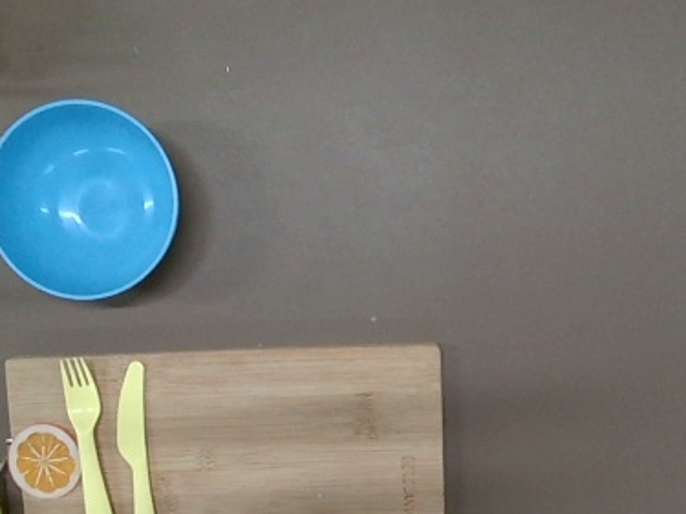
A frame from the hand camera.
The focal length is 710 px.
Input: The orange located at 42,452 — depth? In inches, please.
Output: It's roughly 21.2 in from the lens.
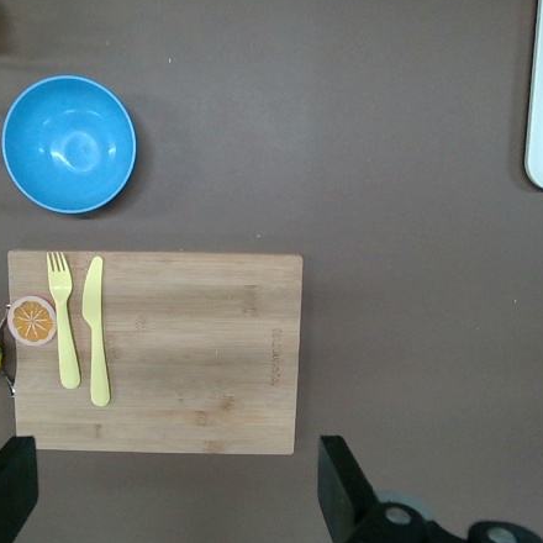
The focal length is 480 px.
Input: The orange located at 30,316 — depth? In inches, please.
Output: It's roughly 21.2 in from the lens.
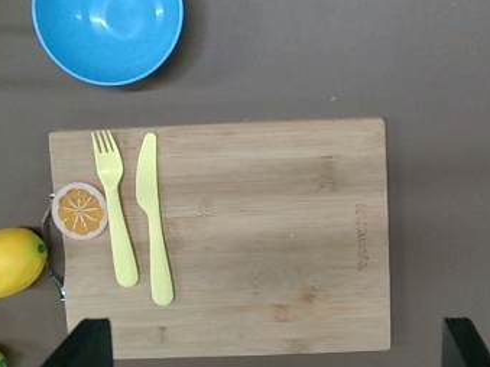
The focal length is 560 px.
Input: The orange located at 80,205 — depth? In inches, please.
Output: It's roughly 21.6 in from the lens.
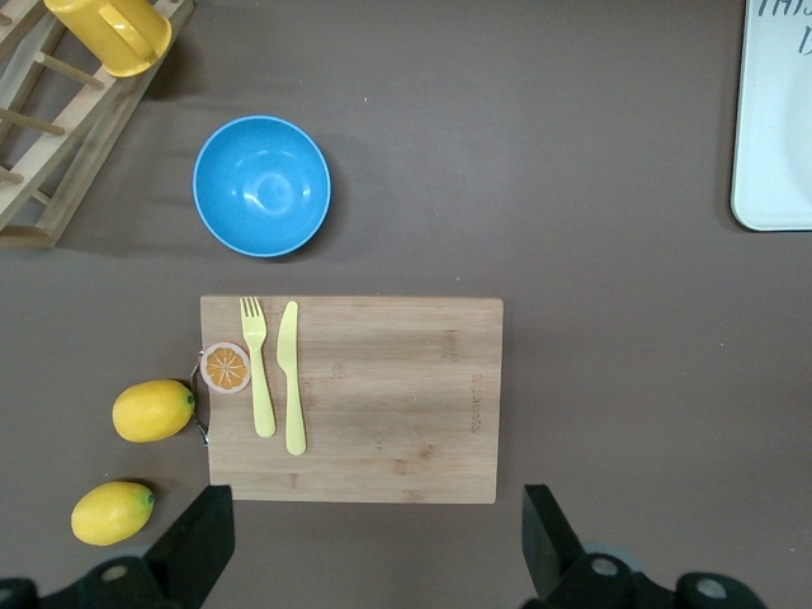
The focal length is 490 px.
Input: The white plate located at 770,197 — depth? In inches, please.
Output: It's roughly 20.8 in from the lens.
